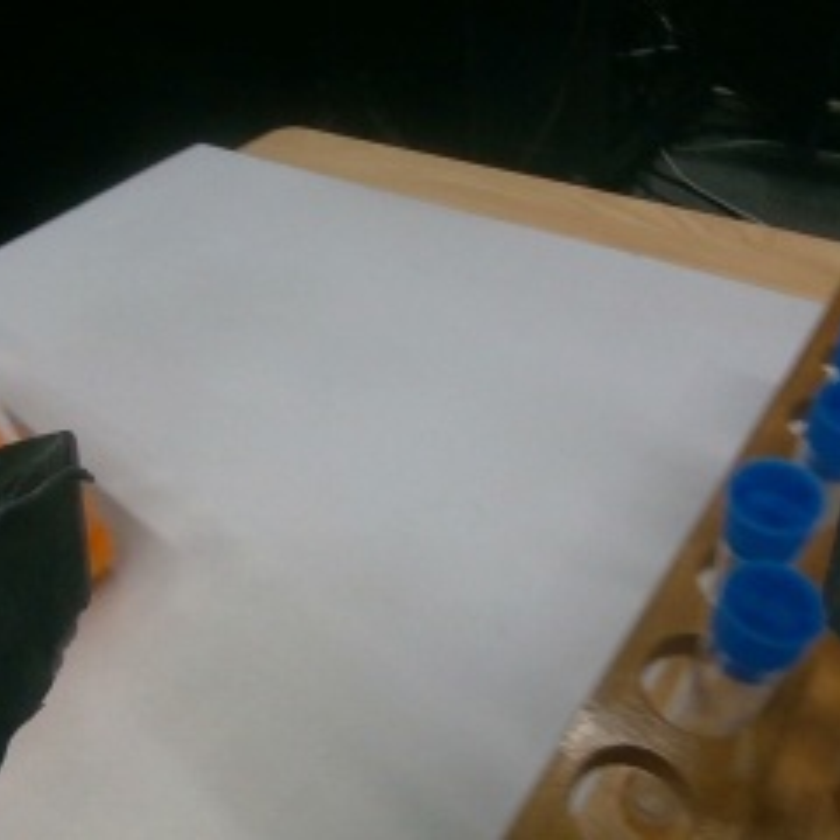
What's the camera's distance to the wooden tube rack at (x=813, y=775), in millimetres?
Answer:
203 millimetres.
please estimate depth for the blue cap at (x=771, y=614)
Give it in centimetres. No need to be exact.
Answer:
12 centimetres.
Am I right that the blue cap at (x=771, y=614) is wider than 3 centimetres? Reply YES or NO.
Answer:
NO.
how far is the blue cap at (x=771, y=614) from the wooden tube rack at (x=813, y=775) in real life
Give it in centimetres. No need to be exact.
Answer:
11 centimetres.
